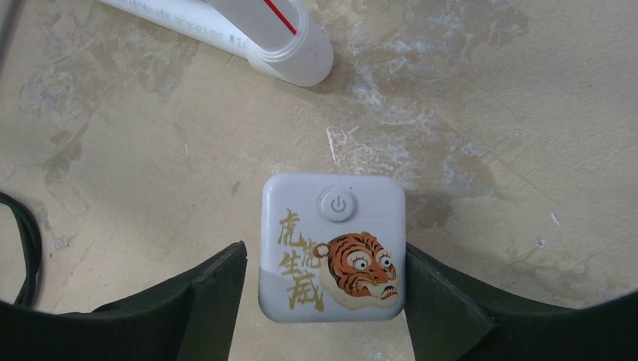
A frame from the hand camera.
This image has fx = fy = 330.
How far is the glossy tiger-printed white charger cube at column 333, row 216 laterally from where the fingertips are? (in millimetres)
5 mm right to line up with the glossy tiger-printed white charger cube at column 333, row 216.
